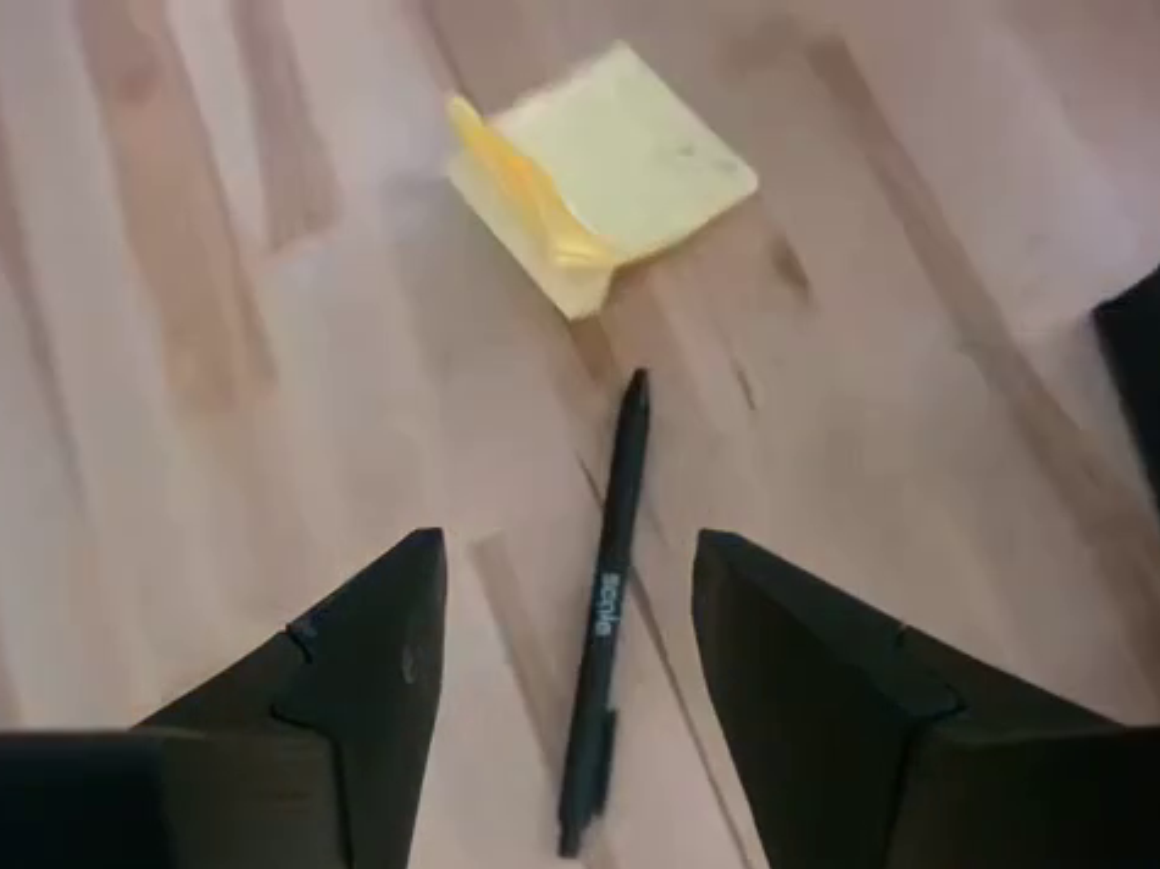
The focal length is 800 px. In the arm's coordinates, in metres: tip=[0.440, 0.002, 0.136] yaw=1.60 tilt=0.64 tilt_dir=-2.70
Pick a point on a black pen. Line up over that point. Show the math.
Black pen: pixel (601, 609)
Going straight down, the gripper lands at: (675, 590)
Error right in the picture ≈ -0.021 m
Error up in the picture ≈ -0.005 m
Picture right, in the arm's axes = (cos(yaw), sin(yaw)) = (cos(1.60), sin(1.60)) = (-0.029, 1.000)
Picture up, in the arm's axes = (-sin(yaw), cos(yaw)) = (-1.000, -0.029)
Move = error right · picture right + error up · picture up = -0.021 · (-0.029, 1.000) + (-0.005) · (-1.000, -0.029) = (0.006, -0.021) m
Target = tip + move = (0.440, 0.002) + (0.006, -0.021) = (0.446, -0.019) m
Length of the move = √(0.006² + (-0.021)²) = 0.022 m
Already lined up (within 0.02 m)? 0.022 ≥ 0.02, so no
